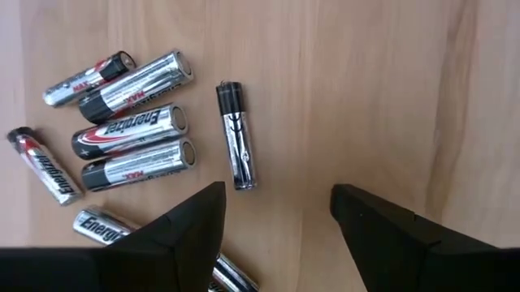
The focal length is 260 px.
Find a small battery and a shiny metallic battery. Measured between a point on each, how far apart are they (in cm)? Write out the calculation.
Small battery: at (33, 151), depth ≈ 12.2 cm
Shiny metallic battery: at (166, 157), depth ≈ 10.4 cm
Gap across the image ≈ 7.0 cm
Depth gap = 12.2 - 10.4 = 1.8 cm
Distance = √(gap across the image² + depth gap²) = √(7.0² + 1.8²) = 7.2 cm
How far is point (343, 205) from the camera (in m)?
0.10
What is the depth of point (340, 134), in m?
0.10
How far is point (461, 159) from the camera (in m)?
0.09
